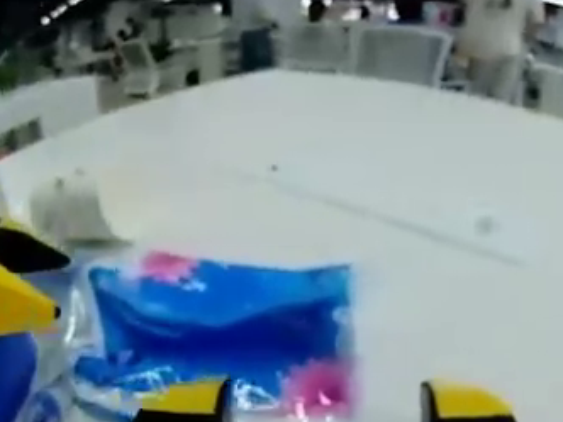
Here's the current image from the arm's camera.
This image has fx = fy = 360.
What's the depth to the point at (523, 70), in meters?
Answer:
2.005 meters
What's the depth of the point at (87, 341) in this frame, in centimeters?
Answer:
14.5 centimeters
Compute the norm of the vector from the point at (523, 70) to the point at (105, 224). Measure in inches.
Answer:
108.2 inches
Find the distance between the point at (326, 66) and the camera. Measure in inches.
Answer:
106.8 inches
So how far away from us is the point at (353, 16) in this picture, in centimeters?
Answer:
309.7 centimeters
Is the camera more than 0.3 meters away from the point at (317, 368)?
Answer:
No
